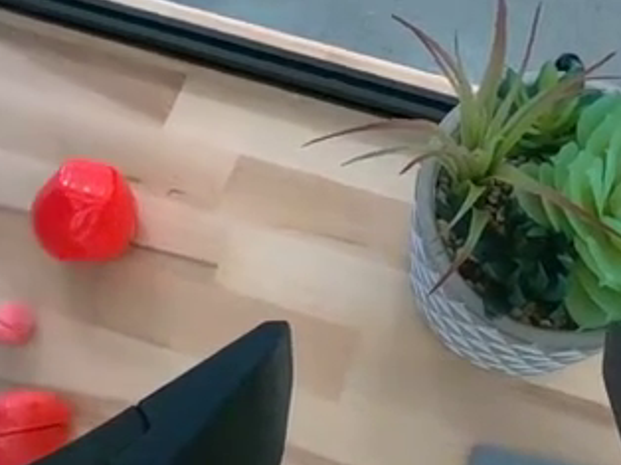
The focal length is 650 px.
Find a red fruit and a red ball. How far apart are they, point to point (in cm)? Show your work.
Red fruit: pixel (22, 428), depth: about 33.2 cm
Red ball: pixel (84, 202), depth: about 35.4 cm
Gap across the image: about 12.0 cm
Depth gap = 35.4 - 33.2 = 2.2 cm
Straight-line distance = sqrt(gap across the image^2 + depth gap^2) = sqrt(12.0^2 + 2.2^2) = 12.2 cm
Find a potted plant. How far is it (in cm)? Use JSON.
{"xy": [511, 289], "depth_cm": 26.0}
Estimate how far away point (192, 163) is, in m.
0.418
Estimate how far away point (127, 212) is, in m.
0.380
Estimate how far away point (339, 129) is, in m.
0.429
